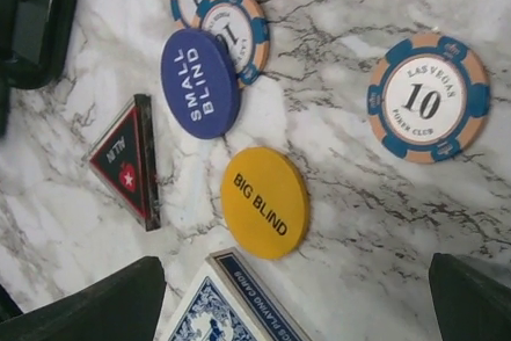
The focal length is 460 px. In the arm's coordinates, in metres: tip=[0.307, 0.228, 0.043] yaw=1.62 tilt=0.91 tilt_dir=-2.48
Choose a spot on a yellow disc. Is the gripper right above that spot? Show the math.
Yellow disc: at (262, 191)
Where the gripper would land: (348, 245)
Error right in the picture: about -0.039 m
Error up in the picture: about 0.019 m
Picture right, in the arm's axes = (cos(yaw), sin(yaw)) = (cos(1.62), sin(1.62)) = (-0.049, 0.999)
Picture up, in the arm's axes = (-sin(yaw), cos(yaw)) = (-0.999, -0.049)
Move = error right * picture right + error up * picture up = -0.039 * (-0.049, 0.999) + 0.019 * (-0.999, -0.049) = (-0.017, -0.040) m
Goal = tip + move = (0.307, 0.228) + (-0.017, -0.040) = (0.290, 0.188) m
Distance to move = sqrt((-0.017)^2 + (-0.040)^2) = 0.043 m
Lined up (within 0.02 m)? 0.043 >= 0.02, so no
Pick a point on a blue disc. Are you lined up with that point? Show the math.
Blue disc: at (198, 72)
Where the gripper would land: (348, 245)
Error right in the picture: about -0.069 m
Error up in the picture: about 0.068 m
Picture right, in the arm's axes = (cos(yaw), sin(yaw)) = (cos(1.62), sin(1.62)) = (-0.049, 0.999)
Picture up, in the arm's axes = (-sin(yaw), cos(yaw)) = (-0.999, -0.049)
Move = error right * picture right + error up * picture up = -0.069 * (-0.049, 0.999) + 0.068 * (-0.999, -0.049) = (-0.065, -0.072) m
Goal = tip + move = (0.307, 0.228) + (-0.065, -0.072) = (0.242, 0.156) m
Distance to move = sqrt((-0.065)^2 + (-0.072)^2) = 0.097 m
Lined up (within 0.02 m)? 0.097 >= 0.02, so no
